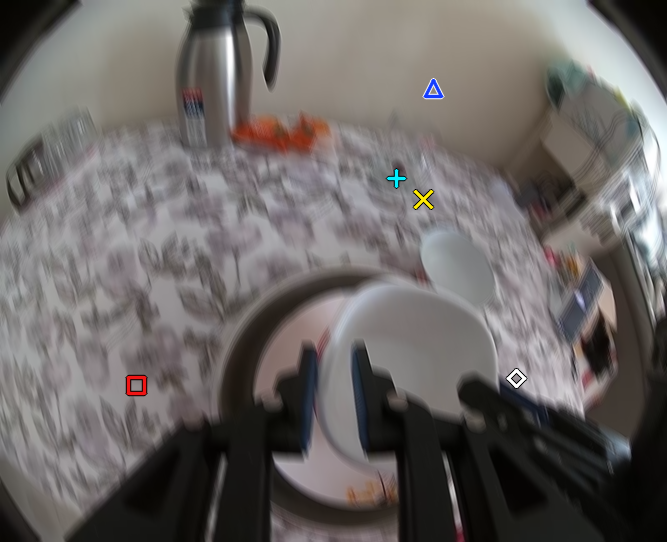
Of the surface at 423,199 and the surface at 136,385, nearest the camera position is the surface at 136,385.
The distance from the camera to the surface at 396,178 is 36.2cm.
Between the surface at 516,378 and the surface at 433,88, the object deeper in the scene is the surface at 433,88.
